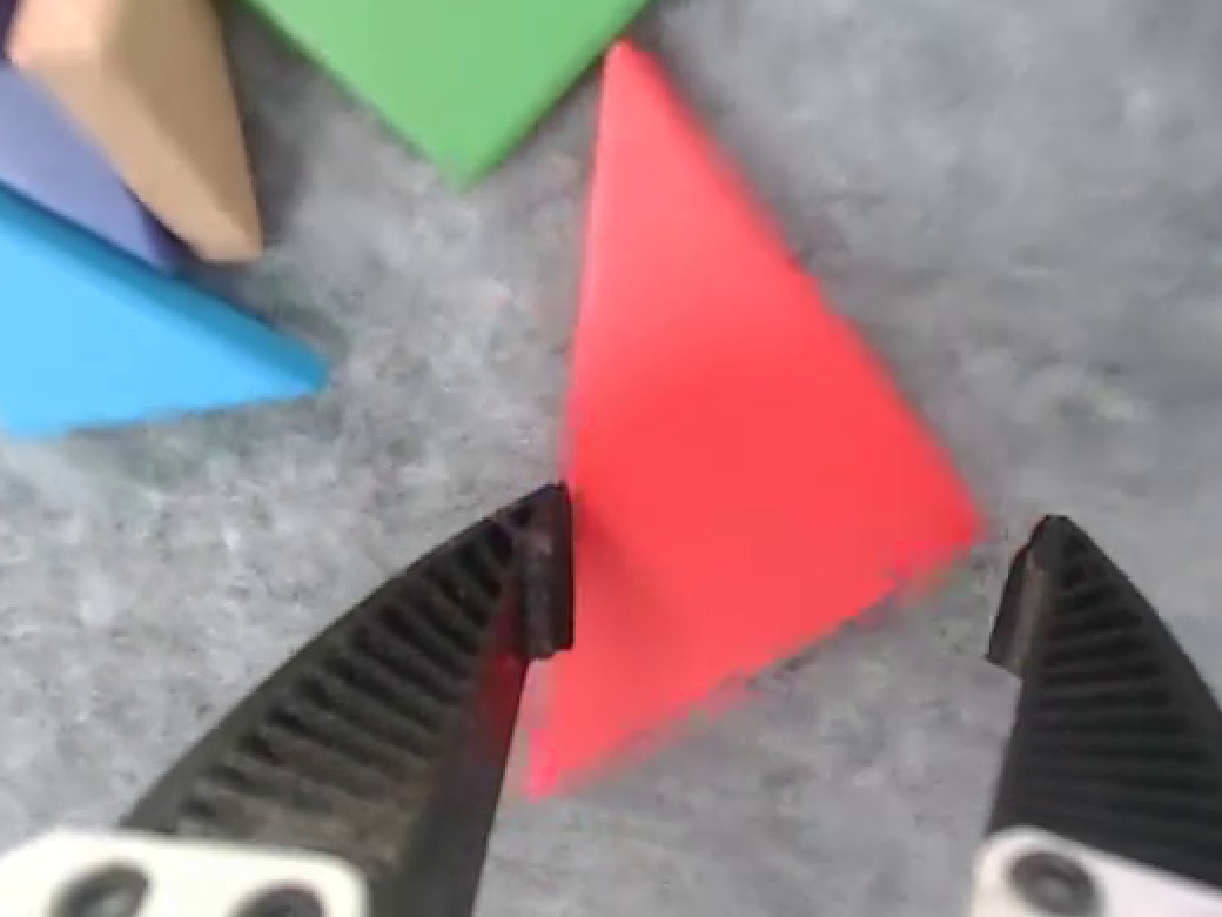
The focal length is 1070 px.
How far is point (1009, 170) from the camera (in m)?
0.120
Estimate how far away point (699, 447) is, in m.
0.126
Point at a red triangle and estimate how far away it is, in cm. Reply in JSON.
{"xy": [760, 487], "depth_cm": 12.8}
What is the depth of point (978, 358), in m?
0.128
